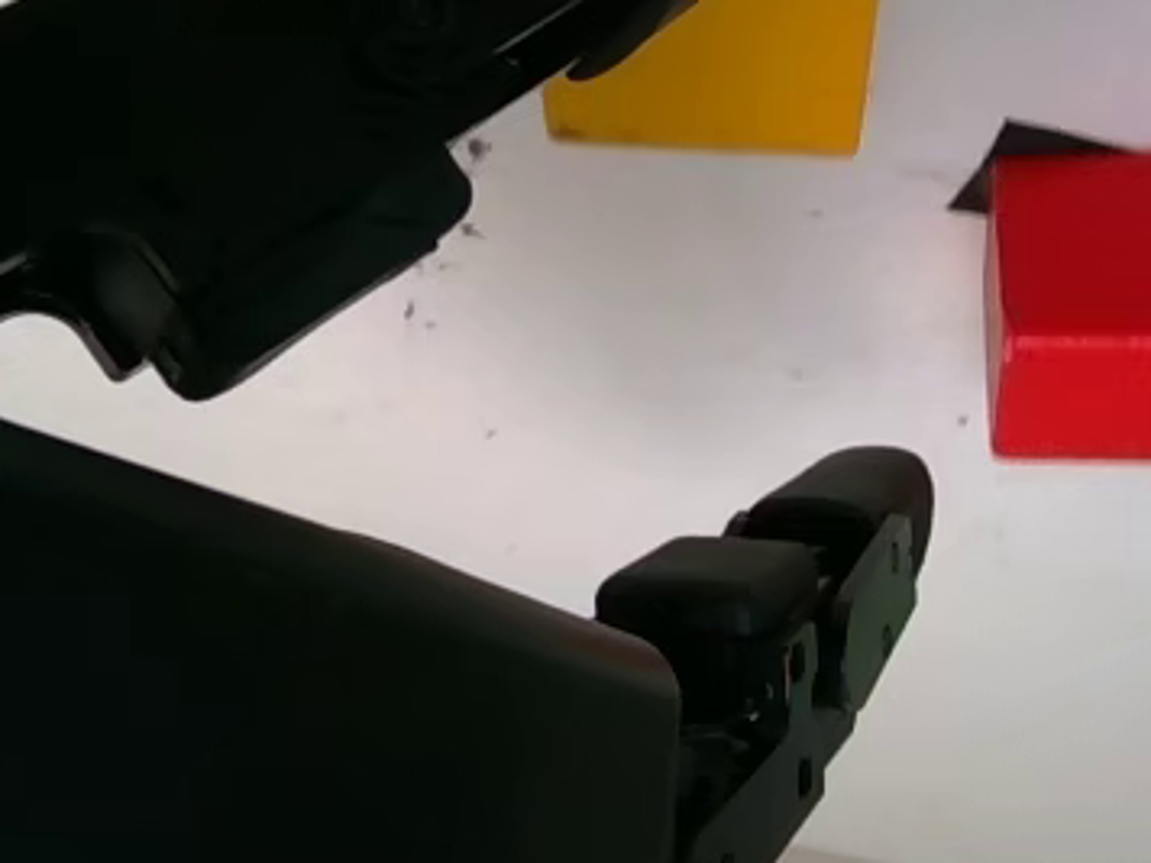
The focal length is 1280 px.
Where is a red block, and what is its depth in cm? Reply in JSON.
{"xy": [1133, 305], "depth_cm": 23.1}
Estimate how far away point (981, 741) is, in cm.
53.4
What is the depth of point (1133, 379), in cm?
23.7
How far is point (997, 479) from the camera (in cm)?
36.3
